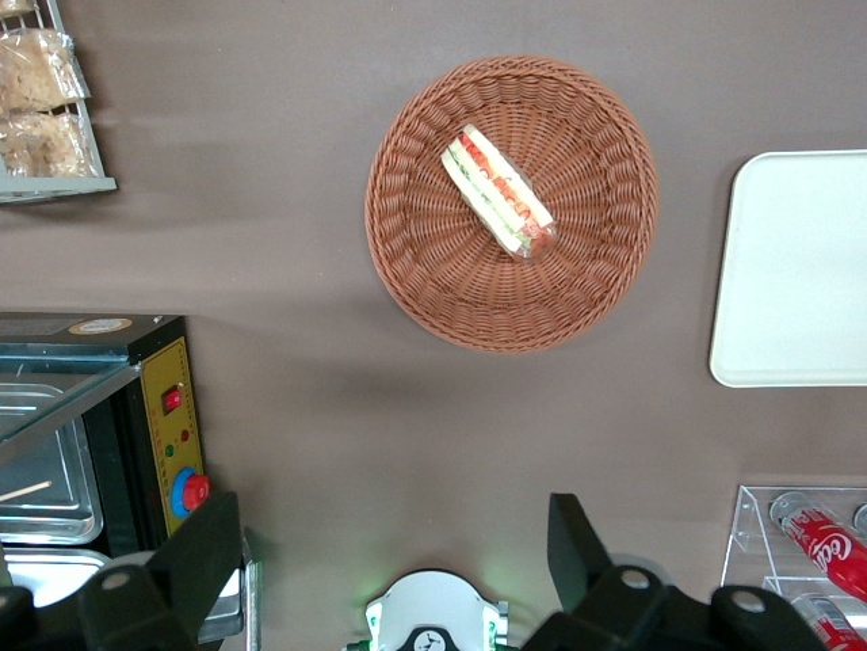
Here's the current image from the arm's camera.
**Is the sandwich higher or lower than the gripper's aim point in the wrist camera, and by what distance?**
up by 12.5 cm

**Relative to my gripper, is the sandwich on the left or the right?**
right

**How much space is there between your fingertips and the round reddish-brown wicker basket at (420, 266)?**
around 44.5 cm

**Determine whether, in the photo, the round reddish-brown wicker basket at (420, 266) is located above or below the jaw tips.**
above

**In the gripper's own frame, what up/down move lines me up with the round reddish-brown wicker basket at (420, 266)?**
up by 5.4 cm

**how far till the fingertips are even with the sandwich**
around 34.1 cm

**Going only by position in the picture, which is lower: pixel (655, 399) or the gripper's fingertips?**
the gripper's fingertips

